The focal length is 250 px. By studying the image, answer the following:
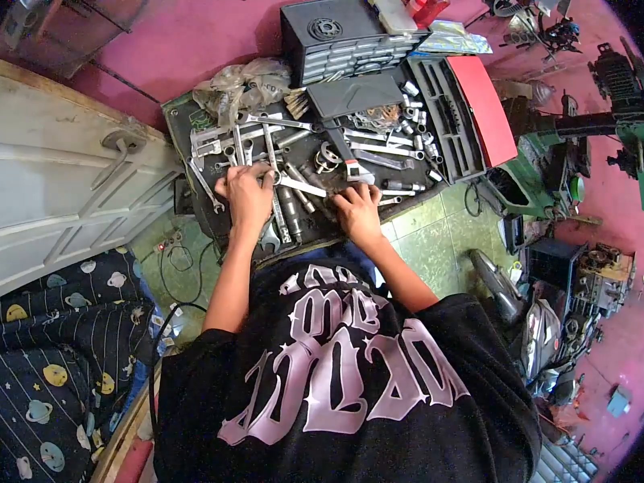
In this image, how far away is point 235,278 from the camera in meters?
0.389

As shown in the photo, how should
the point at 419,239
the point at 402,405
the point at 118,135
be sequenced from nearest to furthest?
the point at 402,405 → the point at 118,135 → the point at 419,239

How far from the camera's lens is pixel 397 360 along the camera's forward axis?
226 mm

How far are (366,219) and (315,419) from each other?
37.8cm

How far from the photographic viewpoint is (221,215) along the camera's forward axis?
0.551 meters

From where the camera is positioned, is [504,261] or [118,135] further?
[504,261]

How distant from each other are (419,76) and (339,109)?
11.93 inches

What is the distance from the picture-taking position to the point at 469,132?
59.6cm

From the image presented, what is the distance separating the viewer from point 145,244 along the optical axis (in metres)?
1.232

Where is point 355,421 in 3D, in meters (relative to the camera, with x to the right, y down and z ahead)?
(0.031, 0.153, 0.170)

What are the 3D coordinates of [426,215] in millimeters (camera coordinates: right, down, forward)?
(644, -157, 1425)

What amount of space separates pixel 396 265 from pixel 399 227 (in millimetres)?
1018

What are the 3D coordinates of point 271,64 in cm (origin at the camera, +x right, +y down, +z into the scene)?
(-10.7, -39.3, 44.0)

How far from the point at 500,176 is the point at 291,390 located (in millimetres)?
1725

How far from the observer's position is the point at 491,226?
4.898 ft

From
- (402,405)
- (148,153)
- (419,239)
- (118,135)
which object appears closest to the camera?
(402,405)

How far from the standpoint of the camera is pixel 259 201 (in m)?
0.412

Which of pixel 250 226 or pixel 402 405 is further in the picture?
pixel 250 226

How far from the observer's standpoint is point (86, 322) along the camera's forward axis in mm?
767

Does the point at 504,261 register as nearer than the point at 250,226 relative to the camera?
No

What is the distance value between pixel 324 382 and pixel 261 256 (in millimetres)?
422

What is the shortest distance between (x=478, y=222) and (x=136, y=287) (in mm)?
2209

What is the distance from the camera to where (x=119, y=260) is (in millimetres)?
1088
